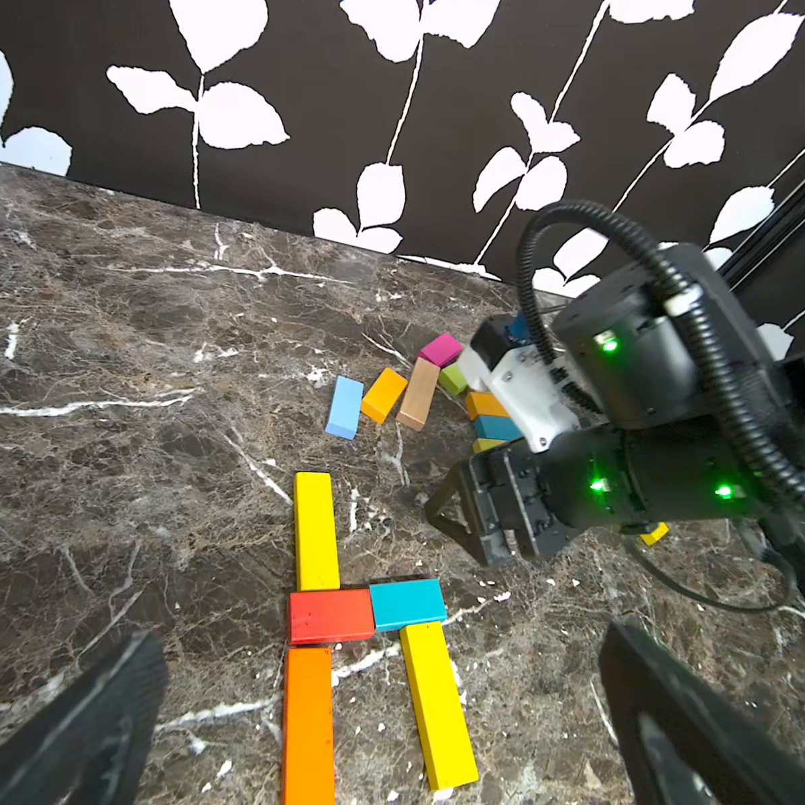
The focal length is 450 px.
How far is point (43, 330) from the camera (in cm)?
39.7
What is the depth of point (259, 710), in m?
0.28
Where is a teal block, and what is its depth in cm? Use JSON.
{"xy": [408, 602], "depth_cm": 34.4}
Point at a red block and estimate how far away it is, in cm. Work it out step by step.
Location: (331, 616)
Opposite edges: (290, 618), (373, 615)
Apparent size = √((373 - 290)² + (618 - 615)²) = 83 px
Real size ≈ 6.0 cm
Depth = focal length · real size / apparent size = 450 · 6.0 / 83 = 32.5 cm
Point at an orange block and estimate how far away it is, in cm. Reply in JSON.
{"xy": [309, 689], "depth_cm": 28.8}
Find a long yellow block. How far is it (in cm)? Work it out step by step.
Location: (314, 488)
Opposite edges: (312, 472), (319, 589)
Apparent size = √((319 - 312)² + (589 - 472)²) = 117 px
Real size ≈ 8.8 cm
Depth = focal length · real size / apparent size = 450 · 8.8 / 117 = 33.8 cm
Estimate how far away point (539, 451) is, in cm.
28.7
